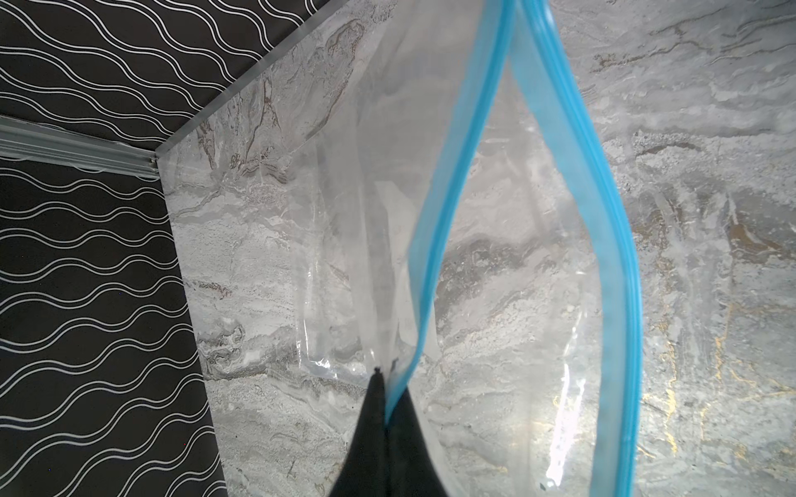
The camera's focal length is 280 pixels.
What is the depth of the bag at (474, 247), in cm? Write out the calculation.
Actual size: about 35.4 cm
Endpoints: (291, 247), (634, 247)
Size in the image = 634 - 291 = 343 px
Distance = focal length * actual size / size in the image = 280 * 35.4 / 343 = 28.9 cm
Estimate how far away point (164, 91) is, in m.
0.41
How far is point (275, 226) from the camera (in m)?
0.38
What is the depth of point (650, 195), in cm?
22.6
